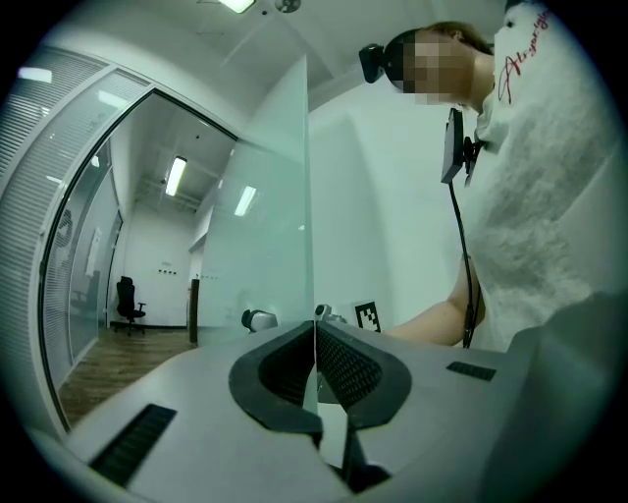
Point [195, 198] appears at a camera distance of 121.4 inches.
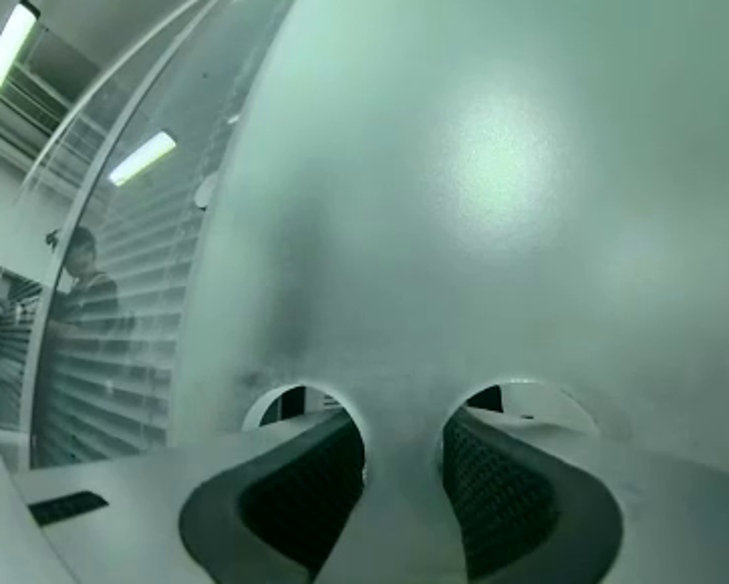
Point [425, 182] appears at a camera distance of 5.4 inches.
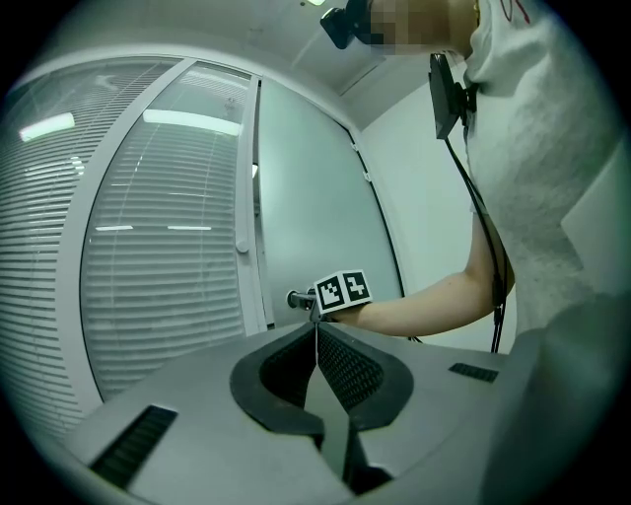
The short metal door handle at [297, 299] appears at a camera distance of 14.2 inches.
